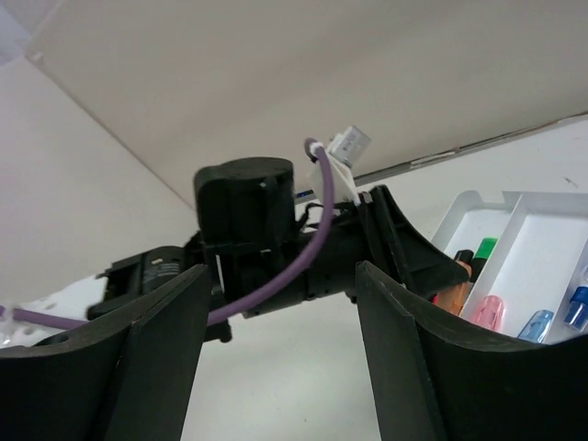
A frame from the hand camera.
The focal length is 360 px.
Input: Determine the axial distance between the fingertips and the pink highlighter.
Options: 42 millimetres | 88 millimetres
Output: 88 millimetres
Input: Determine the axial distance between the fingertips and the white compartment tray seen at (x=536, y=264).
Options: 245 millimetres | 141 millimetres
Output: 141 millimetres
Input: Which way, and how far, should the hand shift sideways to be centered on the pink highlighter?
Options: left by 210 millimetres | right by 210 millimetres
Output: right by 210 millimetres
Input: How far must the arm move sideways so the gripper is aligned with the white compartment tray?
Options: right by 275 millimetres | left by 275 millimetres
Output: right by 275 millimetres
